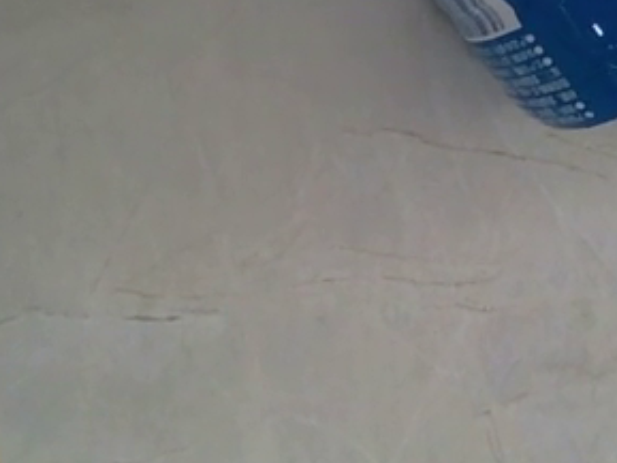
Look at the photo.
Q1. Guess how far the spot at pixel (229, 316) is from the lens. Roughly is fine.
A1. 17 centimetres

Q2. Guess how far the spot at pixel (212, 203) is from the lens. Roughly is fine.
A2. 17 centimetres

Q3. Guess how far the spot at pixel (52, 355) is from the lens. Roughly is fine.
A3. 16 centimetres

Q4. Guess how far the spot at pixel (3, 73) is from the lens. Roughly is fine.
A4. 15 centimetres

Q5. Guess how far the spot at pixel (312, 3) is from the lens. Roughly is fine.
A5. 17 centimetres

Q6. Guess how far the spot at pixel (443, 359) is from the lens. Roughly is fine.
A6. 19 centimetres

